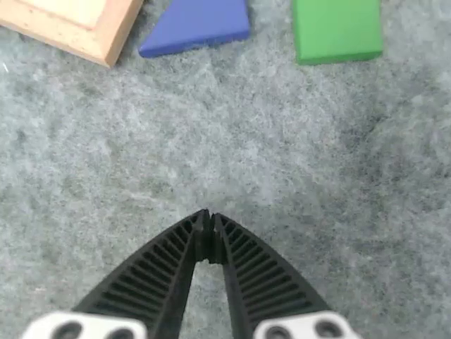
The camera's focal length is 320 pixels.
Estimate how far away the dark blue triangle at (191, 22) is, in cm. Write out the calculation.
Actual span ≈ 4.1 cm
Opposite edges: (152, 30), (248, 13)
Span in the image = √((248 − 152)² + (30 − 13)²) = 97 px
Distance = focal length × actual span ÷ span in the image = 320 × 4.1 ÷ 97 = 13.5 cm
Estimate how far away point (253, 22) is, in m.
0.142
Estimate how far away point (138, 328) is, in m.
0.070
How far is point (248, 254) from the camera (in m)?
0.101
